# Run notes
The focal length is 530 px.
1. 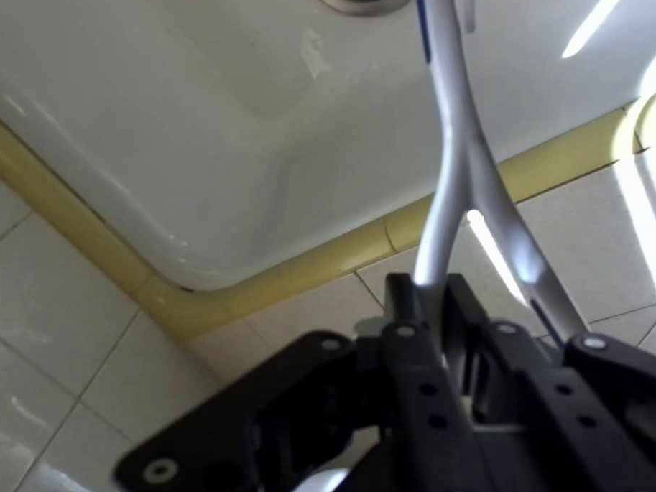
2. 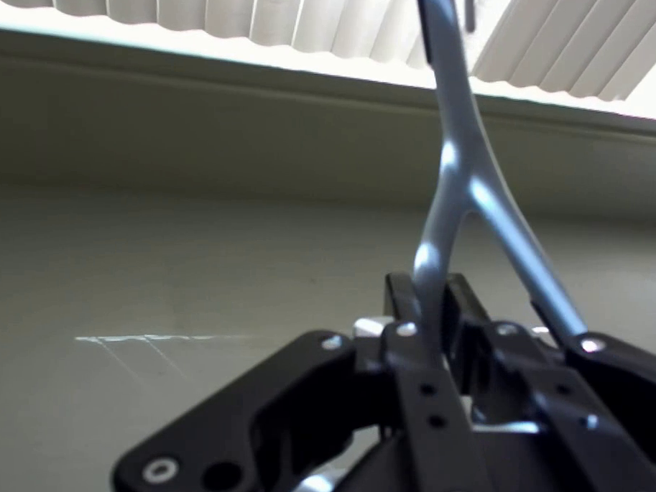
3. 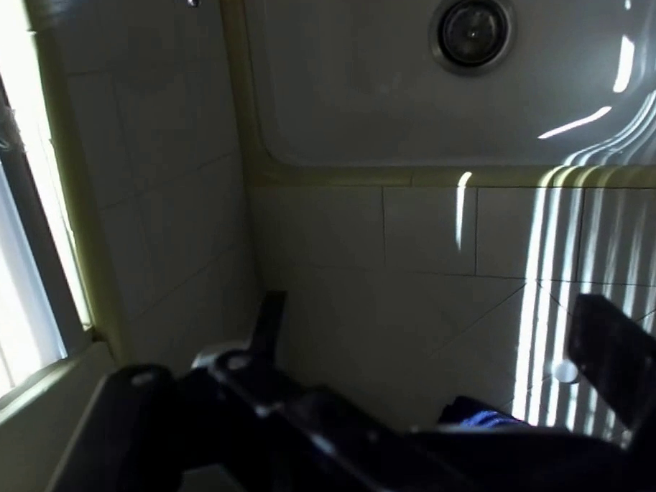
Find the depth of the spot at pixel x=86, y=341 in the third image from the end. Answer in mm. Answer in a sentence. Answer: The estimated depth of the spot at pixel x=86, y=341 in the third image from the end from the camera is 377 millimeters.
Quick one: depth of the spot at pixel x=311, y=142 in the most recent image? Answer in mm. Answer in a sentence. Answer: The distance between the lens and the spot at pixel x=311, y=142 in the most recent image is 689 millimeters.
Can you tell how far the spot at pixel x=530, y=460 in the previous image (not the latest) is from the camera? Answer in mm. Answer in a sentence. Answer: The spot at pixel x=530, y=460 in the previous image (not the latest) appears at a camera distance of 88 millimeters.
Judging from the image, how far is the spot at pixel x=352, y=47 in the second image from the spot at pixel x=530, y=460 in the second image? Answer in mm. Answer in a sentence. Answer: Taking depth into account, the spot at pixel x=352, y=47 in the second image and the spot at pixel x=530, y=460 in the second image are 233 millimeters apart.
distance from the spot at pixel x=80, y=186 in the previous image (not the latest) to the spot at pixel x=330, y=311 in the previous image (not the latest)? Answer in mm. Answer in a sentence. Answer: The direct distance between the spot at pixel x=80, y=186 in the previous image (not the latest) and the spot at pixel x=330, y=311 in the previous image (not the latest) works out to 161 millimeters.
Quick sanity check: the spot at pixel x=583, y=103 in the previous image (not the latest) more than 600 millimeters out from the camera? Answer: Nope
